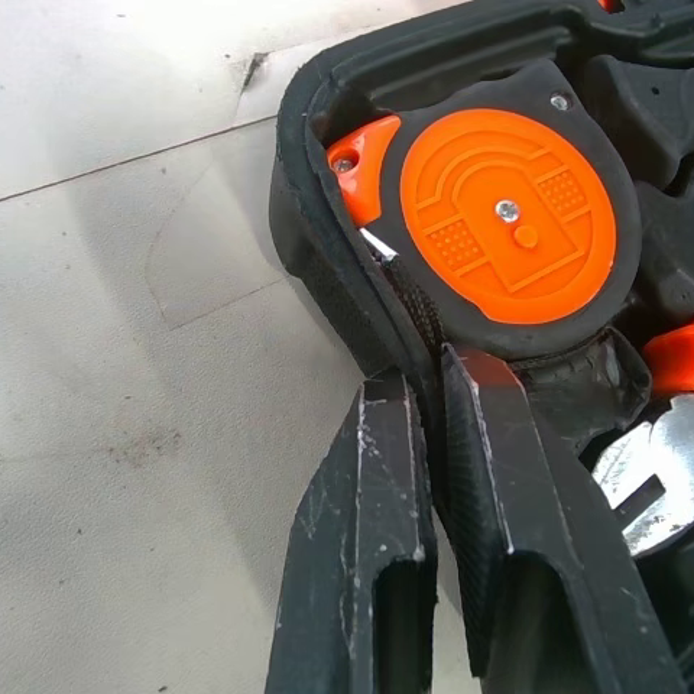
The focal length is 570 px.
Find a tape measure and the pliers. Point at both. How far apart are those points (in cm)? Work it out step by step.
Tape measure: pixel (496, 188), depth ≈ 10.6 cm
Pliers: pixel (660, 476), depth ≈ 9.8 cm
Offset in the image plane ≈ 5.9 cm
Depth offset = 10.6 - 9.8 = 0.8 cm
Distance = √(offset in the image plane² + depth offset²) = √(5.9² + 0.8²) = 6.0 cm
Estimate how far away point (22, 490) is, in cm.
10.0
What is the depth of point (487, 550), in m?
0.058
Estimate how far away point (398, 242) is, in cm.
10.1
